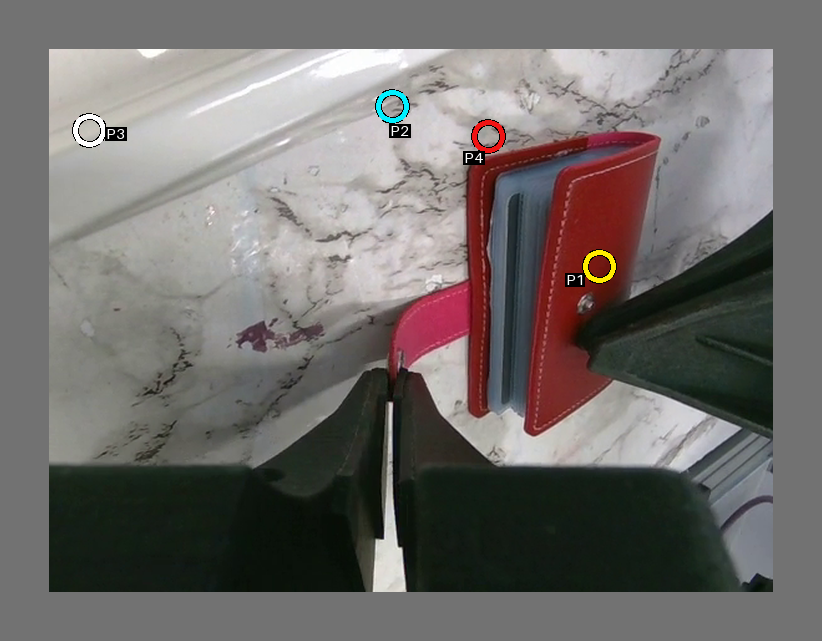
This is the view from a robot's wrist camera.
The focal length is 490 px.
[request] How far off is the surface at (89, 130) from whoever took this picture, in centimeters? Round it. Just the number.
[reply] 9
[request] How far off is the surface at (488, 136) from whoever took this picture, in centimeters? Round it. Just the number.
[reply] 16
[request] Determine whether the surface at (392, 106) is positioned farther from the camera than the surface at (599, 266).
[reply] nope
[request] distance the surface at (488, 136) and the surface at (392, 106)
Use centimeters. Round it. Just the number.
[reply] 4
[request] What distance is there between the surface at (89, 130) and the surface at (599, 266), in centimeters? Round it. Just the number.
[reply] 15
